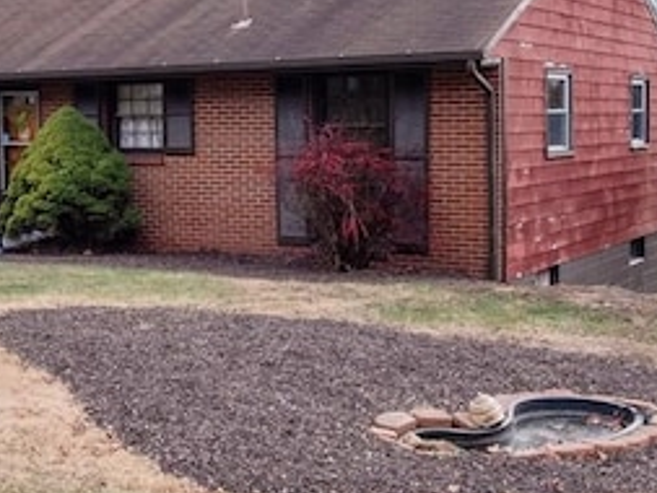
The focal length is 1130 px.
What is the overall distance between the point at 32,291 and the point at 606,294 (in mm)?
5782

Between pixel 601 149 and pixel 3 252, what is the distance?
8262mm

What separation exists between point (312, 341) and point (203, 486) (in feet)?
10.9

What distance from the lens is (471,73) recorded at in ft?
41.0

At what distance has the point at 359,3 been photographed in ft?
46.5

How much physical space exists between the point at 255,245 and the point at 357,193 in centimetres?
202

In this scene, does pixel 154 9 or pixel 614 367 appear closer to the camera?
pixel 614 367

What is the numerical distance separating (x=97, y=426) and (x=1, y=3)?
14028 millimetres

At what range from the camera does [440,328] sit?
30.5 feet

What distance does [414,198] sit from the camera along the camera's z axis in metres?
12.9

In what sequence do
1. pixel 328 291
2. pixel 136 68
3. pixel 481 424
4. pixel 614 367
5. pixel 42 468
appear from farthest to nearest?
pixel 136 68
pixel 328 291
pixel 614 367
pixel 481 424
pixel 42 468

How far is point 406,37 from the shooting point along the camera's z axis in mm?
12809

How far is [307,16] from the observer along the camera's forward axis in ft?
46.6

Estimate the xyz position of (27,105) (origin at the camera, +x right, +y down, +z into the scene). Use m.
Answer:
(-4.24, -1.99, 15.47)

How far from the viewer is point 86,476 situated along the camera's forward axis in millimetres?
5112

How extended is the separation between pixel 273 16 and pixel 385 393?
28.2 feet

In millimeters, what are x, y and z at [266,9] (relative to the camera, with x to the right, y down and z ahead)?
(-824, -3164, 14889)

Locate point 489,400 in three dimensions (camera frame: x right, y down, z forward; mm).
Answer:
(858, 833, 6448)

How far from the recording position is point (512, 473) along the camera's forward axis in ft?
18.1

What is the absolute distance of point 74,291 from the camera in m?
10.4

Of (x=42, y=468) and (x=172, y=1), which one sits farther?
(x=172, y=1)

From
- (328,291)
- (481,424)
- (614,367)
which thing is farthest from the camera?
(328,291)
